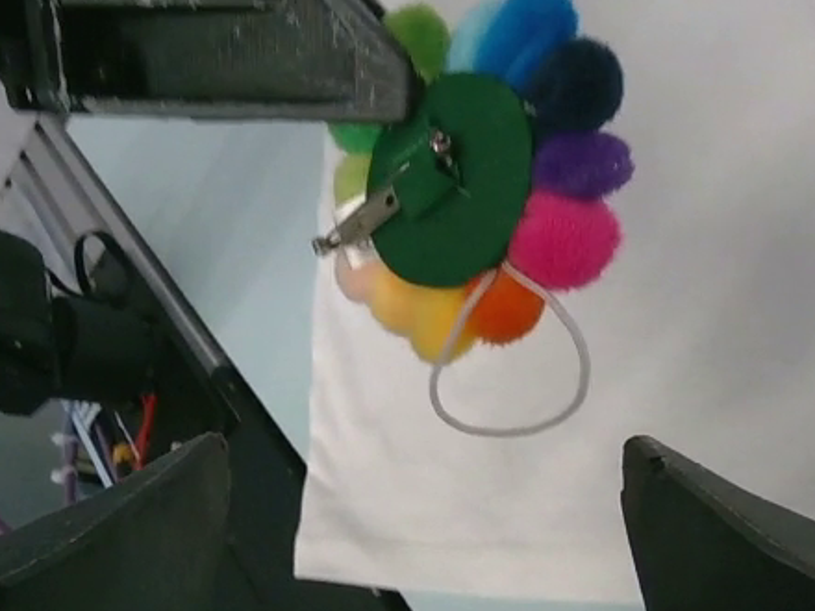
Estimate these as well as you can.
**Question:** which direction in depth does the brooch @ (x=476, y=182) travel to get to the T-shirt @ (x=791, y=293): farther from the camera or closer to it?
**Answer:** Farther

**Question:** From the camera's view, to reach the brooch @ (x=476, y=182), which way must the T-shirt @ (x=791, y=293) travel horizontally?
**Answer:** Left

